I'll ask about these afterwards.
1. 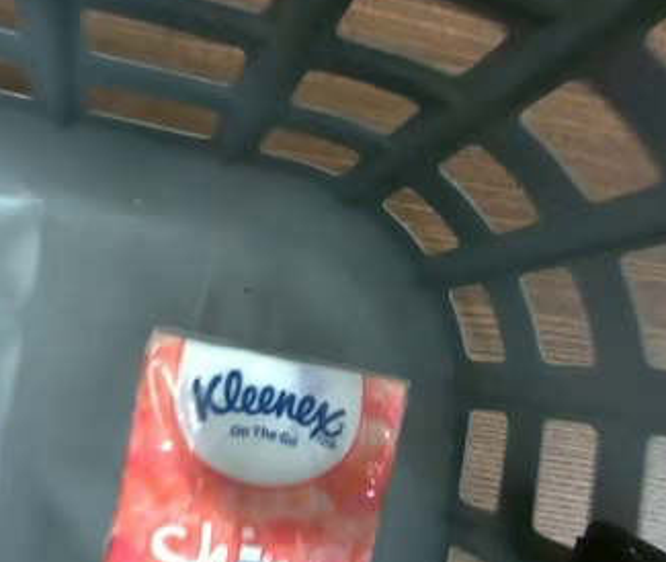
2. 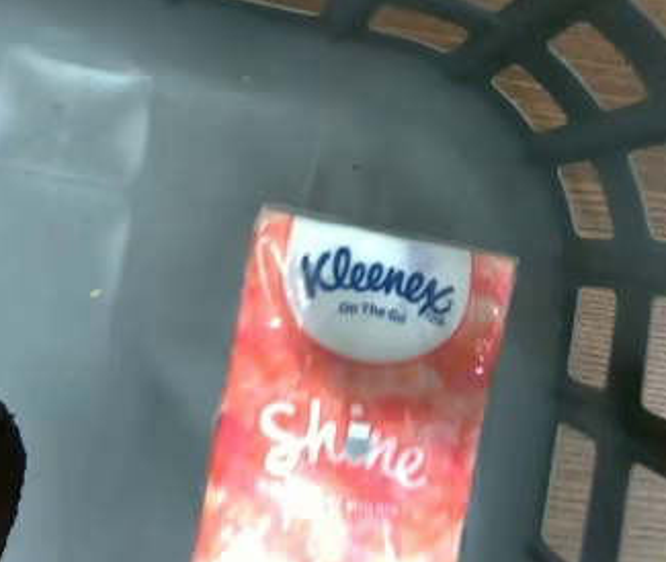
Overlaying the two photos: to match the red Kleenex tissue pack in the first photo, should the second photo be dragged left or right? left
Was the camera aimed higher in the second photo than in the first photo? no
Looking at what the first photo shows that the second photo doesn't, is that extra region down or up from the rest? up
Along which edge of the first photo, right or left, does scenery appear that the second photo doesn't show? right
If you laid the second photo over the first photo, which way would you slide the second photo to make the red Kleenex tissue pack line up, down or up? down
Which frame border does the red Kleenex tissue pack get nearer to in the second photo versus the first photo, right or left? right
